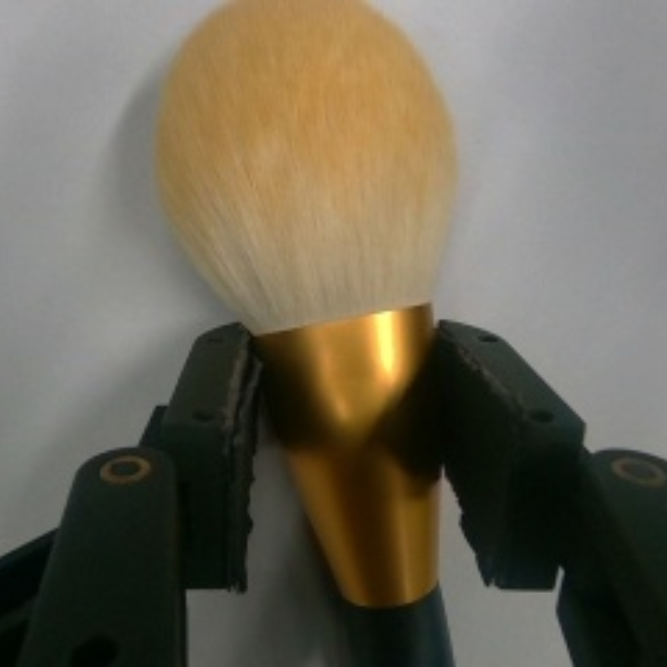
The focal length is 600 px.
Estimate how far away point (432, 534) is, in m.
0.086
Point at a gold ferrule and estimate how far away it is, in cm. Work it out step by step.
Pixel: (346, 396)
Opposite edges: (343, 321), (387, 603)
Size in pixels = √((387 − 343)² + (603 − 321)²) = 285 px
True size ≈ 3.9 cm
Depth = focal length × true size ÷ size in pixels = 600 × 3.9 ÷ 285 = 8.2 cm
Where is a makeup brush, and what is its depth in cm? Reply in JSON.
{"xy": [307, 145], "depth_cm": 7.0}
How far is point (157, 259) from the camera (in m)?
0.107
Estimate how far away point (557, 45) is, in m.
0.119
